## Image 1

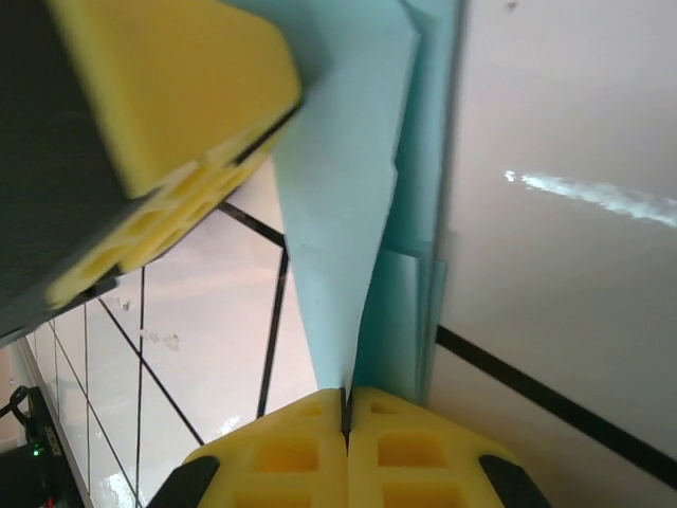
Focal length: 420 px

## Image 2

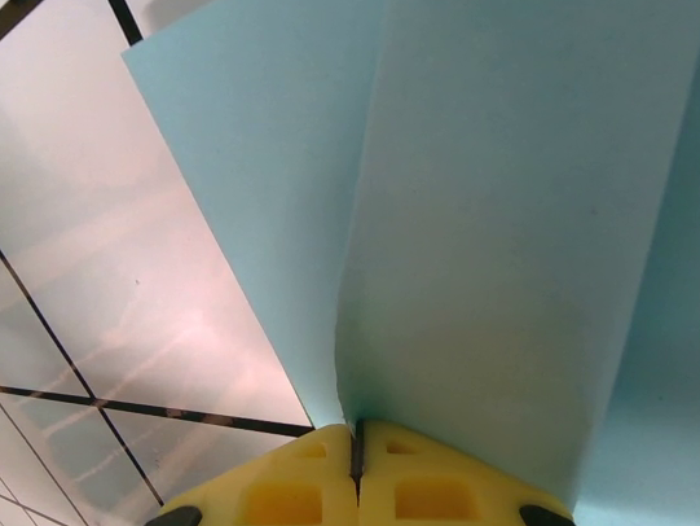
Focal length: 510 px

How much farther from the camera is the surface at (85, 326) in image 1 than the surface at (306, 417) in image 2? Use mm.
177 millimetres.
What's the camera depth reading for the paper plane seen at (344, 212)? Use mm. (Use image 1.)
About 90 millimetres.
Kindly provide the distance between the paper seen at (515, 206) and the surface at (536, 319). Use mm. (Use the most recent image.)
About 15 millimetres.
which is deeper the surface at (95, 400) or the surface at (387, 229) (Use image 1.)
The surface at (95, 400).
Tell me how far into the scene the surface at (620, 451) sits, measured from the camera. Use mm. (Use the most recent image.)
About 75 millimetres.
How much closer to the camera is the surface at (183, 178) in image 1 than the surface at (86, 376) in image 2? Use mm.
96 millimetres.
